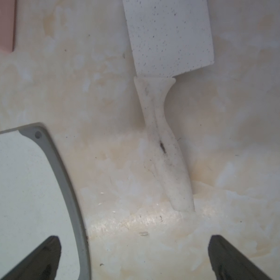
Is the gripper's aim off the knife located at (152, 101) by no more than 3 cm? Nope
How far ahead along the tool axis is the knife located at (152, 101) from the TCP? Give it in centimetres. 7.2
